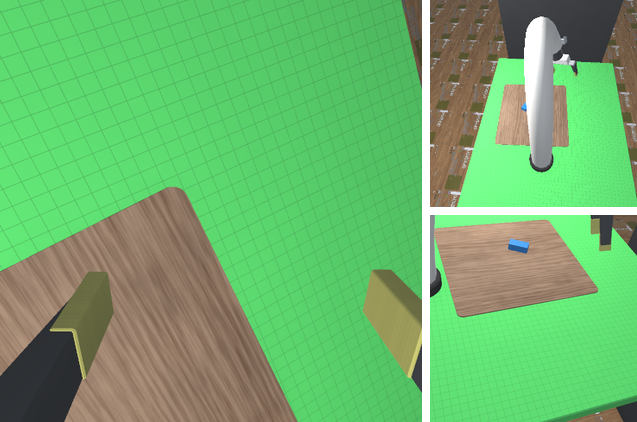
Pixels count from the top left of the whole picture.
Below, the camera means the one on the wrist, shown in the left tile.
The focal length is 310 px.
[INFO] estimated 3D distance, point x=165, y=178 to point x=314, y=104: 13.7 centimeters
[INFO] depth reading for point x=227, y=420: 26.3 centimeters
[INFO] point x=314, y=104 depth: 25.5 centimeters
